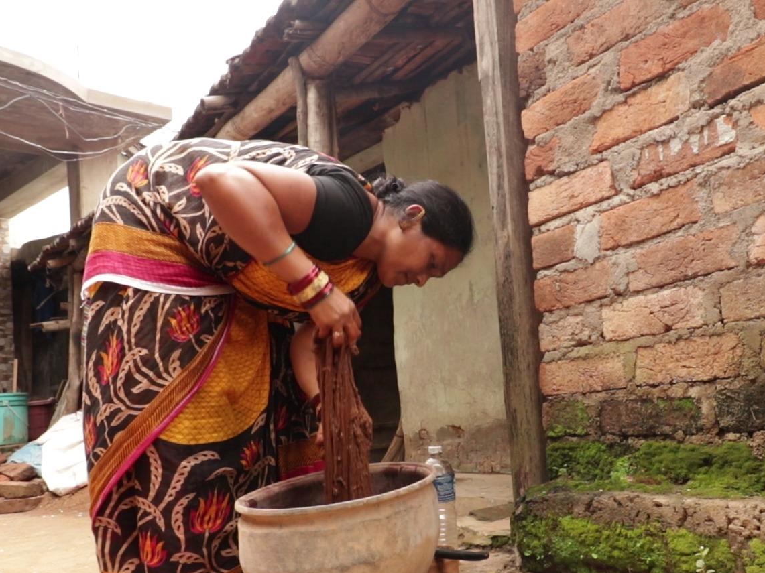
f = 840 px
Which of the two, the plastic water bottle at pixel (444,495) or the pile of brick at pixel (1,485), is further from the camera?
the pile of brick
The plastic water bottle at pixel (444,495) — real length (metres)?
0.254 metres
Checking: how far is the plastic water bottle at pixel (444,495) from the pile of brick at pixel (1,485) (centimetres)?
304.5 centimetres
